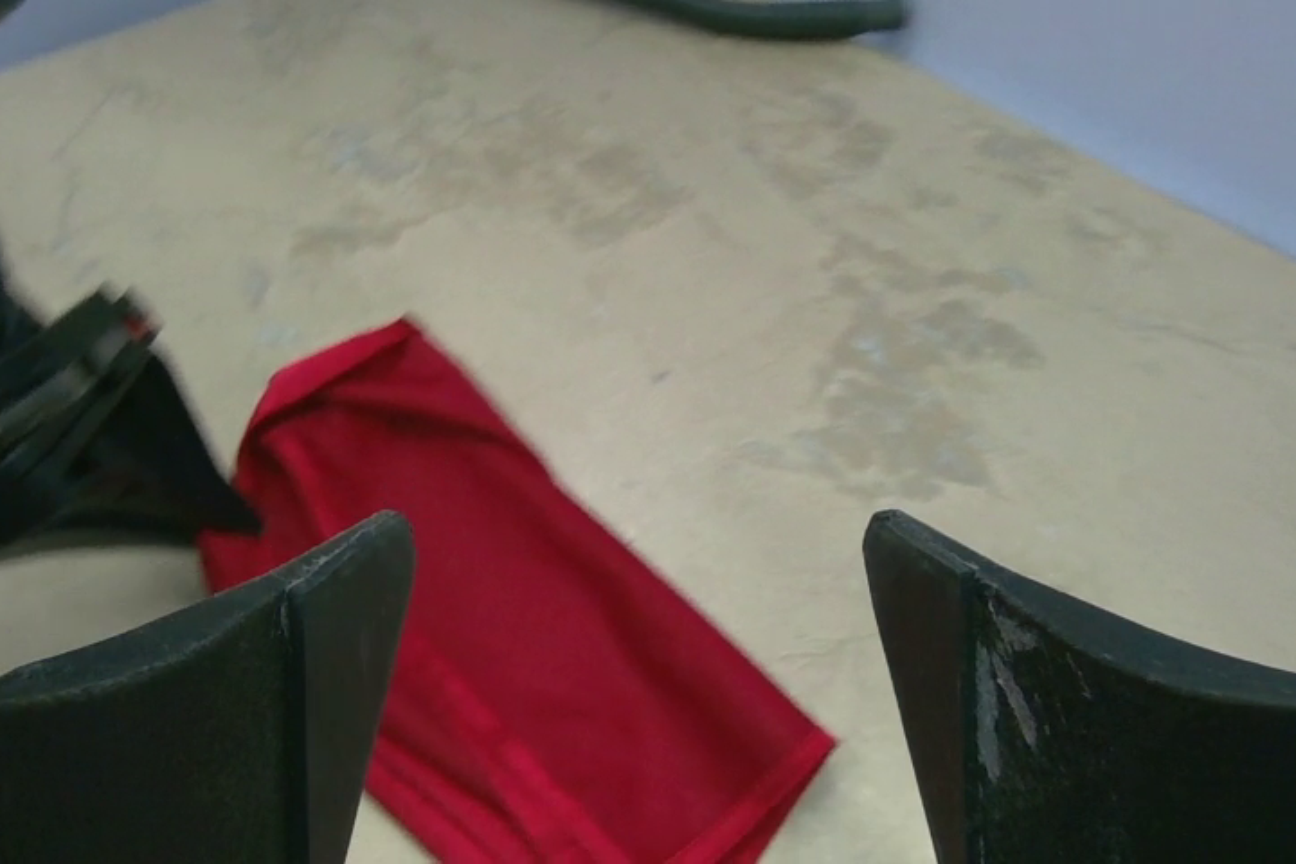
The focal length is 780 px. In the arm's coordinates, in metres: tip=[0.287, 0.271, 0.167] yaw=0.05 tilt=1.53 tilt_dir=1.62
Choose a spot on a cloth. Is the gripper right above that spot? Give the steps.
Cloth: pixel (591, 738)
Spot straight below the gripper: (631, 751)
Offset right in the picture ≈ -0.015 m
Offset up in the picture ≈ 0.004 m
Picture right, in the arm's axes = (cos(yaw), sin(yaw)) = (cos(0.05), sin(0.05)) = (0.999, 0.050)
Picture up, in the arm's axes = (-sin(yaw), cos(yaw)) = (-0.050, 0.999)
Move = offset right · picture right + offset up · picture up = -0.015 · (0.999, 0.050) + 0.004 · (-0.050, 0.999) = (-0.015, 0.003) m
New position = tip + move = (0.287, 0.271) + (-0.015, 0.003) = (0.272, 0.274) m
Distance to move = √((-0.015)² + 0.003²) = 0.015 m
Lined up (within 0.02 m)? 0.015 < 0.02, so yes
